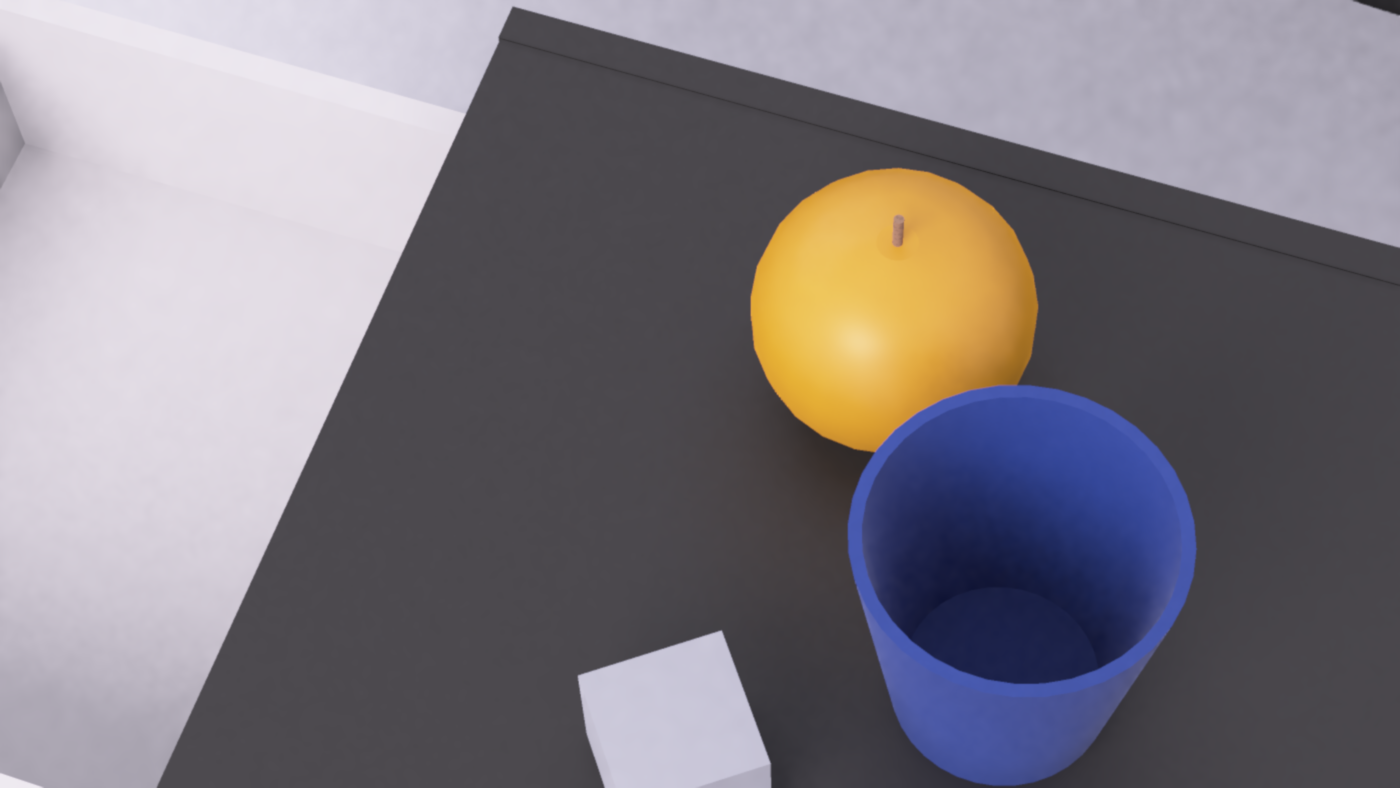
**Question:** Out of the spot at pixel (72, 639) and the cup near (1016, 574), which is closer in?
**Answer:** the cup near (1016, 574)

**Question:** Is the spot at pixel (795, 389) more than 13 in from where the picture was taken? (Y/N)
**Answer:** Y

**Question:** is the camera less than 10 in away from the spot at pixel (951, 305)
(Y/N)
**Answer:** N

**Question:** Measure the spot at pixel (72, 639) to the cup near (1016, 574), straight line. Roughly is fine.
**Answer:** approx. 11 in

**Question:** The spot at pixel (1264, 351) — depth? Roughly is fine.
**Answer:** approx. 30 in

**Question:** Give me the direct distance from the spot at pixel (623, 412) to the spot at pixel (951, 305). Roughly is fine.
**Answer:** approx. 4 in

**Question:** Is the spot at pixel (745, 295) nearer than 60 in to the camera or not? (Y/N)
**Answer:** Y

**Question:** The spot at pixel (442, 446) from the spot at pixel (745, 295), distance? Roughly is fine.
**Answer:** approx. 3 in

